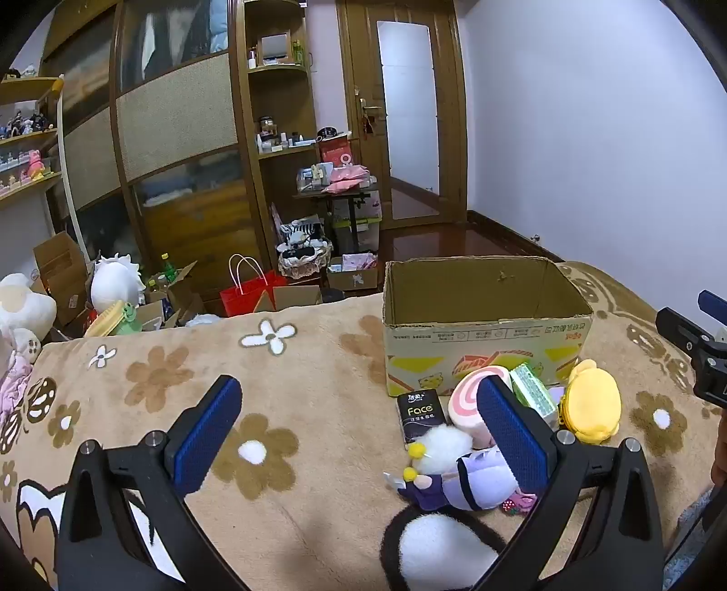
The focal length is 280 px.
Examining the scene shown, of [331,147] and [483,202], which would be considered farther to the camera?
[483,202]

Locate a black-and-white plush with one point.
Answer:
[441,550]

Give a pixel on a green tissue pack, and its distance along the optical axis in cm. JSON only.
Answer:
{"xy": [534, 391], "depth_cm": 23.1}

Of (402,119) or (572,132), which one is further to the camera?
(402,119)

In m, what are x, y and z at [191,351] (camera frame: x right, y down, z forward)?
(-0.293, 0.094, 0.420)

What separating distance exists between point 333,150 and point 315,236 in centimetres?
59.8

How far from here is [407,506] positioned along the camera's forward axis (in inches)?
8.06

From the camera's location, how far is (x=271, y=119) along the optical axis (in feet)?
3.918

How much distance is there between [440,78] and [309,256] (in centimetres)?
167.0

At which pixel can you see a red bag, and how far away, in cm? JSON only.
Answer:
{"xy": [250, 296], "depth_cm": 87.6}

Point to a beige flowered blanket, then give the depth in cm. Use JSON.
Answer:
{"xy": [296, 373], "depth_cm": 37.0}

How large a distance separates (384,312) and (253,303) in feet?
2.328

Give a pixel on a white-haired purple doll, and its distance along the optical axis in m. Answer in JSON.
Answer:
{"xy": [464, 473], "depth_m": 0.164}

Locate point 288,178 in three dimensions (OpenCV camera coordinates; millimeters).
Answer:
(-385, -641, 1391)

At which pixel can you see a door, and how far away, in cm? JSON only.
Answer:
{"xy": [405, 114], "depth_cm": 170.4}

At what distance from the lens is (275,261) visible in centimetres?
135.7

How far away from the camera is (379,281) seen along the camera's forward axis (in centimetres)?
143.2

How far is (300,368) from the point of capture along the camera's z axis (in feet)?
1.240

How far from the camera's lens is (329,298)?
114.0cm

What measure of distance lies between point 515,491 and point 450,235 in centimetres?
198.3

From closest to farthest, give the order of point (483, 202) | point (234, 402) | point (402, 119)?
1. point (234, 402)
2. point (402, 119)
3. point (483, 202)

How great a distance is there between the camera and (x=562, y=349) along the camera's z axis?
253 millimetres

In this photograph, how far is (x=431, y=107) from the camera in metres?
1.688
